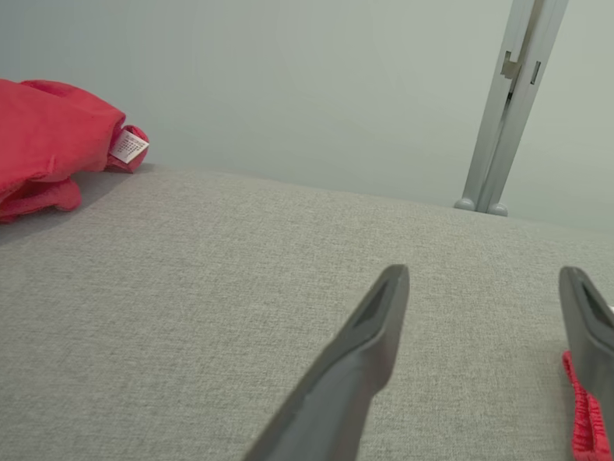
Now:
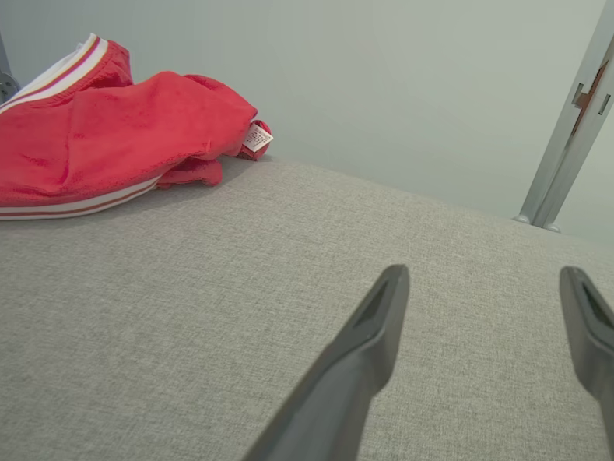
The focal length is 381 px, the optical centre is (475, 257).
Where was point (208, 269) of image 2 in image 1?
[52, 318]
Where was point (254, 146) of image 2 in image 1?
[127, 156]
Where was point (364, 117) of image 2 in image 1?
[277, 108]
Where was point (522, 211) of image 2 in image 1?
[465, 193]
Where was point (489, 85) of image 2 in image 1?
[409, 61]
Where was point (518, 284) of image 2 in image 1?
[445, 282]
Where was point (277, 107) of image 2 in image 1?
[175, 106]
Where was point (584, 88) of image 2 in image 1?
[512, 56]
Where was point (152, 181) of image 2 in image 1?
out of view
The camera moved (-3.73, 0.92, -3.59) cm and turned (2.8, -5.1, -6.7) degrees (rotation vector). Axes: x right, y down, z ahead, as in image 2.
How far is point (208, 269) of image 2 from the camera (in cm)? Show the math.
Same point in image 1: (52, 318)
Lens distortion: too large to triangulate
Depth by eye ≈ 24.7 cm
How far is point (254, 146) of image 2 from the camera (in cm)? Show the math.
Same point in image 1: (127, 156)
Lens distortion: too large to triangulate
Depth by eye ≈ 38.8 cm
